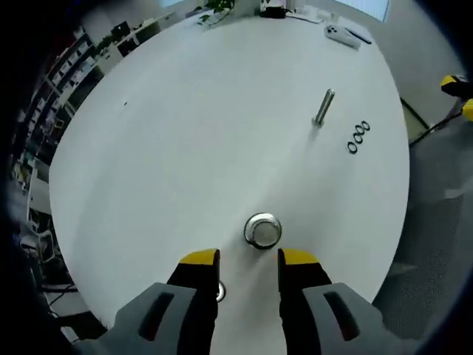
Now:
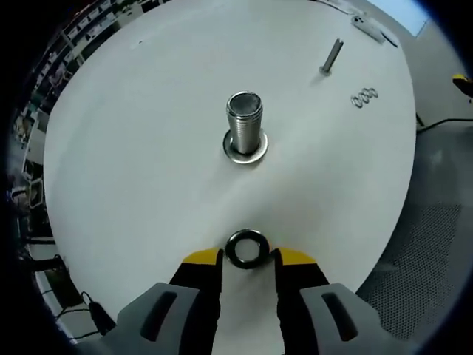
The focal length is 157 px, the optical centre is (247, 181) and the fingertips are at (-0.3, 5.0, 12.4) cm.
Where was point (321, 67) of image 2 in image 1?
[314, 120]
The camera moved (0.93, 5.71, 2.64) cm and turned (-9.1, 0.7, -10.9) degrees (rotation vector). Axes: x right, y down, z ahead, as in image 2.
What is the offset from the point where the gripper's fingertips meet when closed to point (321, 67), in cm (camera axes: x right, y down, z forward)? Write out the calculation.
Match in image 1: (314, 120)
Lens distortion: too large to triangulate
Estimated depth: about 15.5 cm
Right of the camera: about 10.2 cm
Down from the camera: about -15.5 cm
Offset = (right, down, depth) - fingertips = (10.2, -15.5, 15.5) - (-0.3, 5.0, 12.4) = (10.5, -20.5, 3.1) cm
Is that point where the fingertips would close? no
